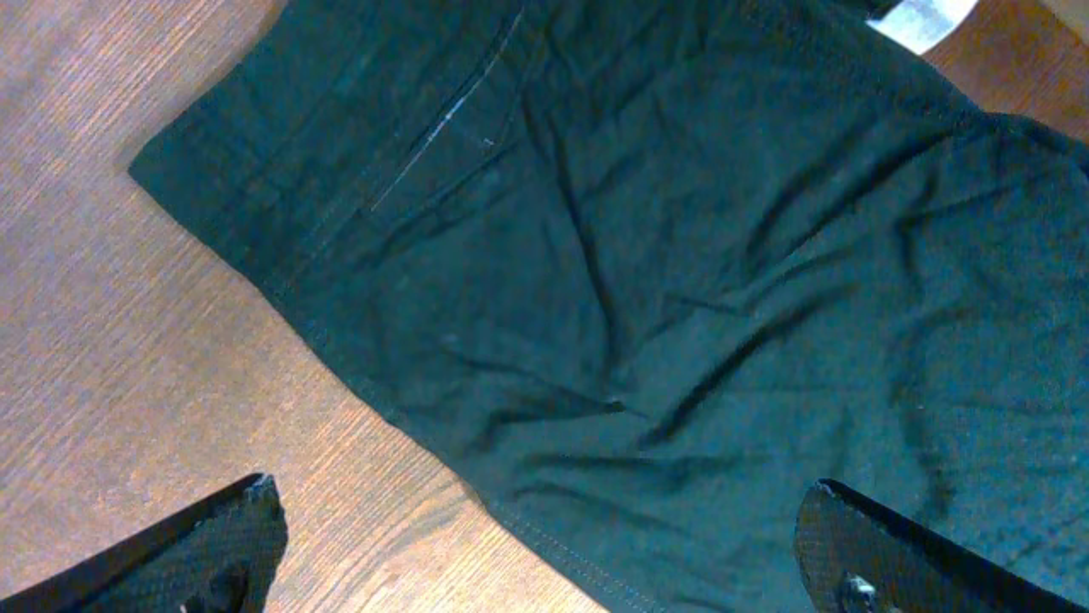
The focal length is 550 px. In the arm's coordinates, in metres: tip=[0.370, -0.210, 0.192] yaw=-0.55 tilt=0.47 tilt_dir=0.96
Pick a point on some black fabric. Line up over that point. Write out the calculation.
Black fabric: pixel (649, 235)
Spot straight below the gripper: (528, 385)
Gap right in the picture ≈ 0.063 m
Gap up in the picture ≈ 0.079 m
Picture right, in the arm's axes = (cos(yaw), sin(yaw)) = (cos(-0.55), sin(-0.55)) = (0.853, -0.523)
Picture up, in the arm's axes = (-sin(yaw), cos(yaw)) = (0.523, 0.853)
Move = gap right · picture right + gap up · picture up = 0.063 · (0.853, -0.523) + 0.079 · (0.523, 0.853) = (0.095, 0.034) m
Goal = tip + move = (0.370, -0.210) + (0.095, 0.034) = (0.465, -0.176) m
Distance to move = √(0.095² + 0.034²) = 0.101 m
Lined up already (within 0.02 m)? 0.101 ≥ 0.02, so no
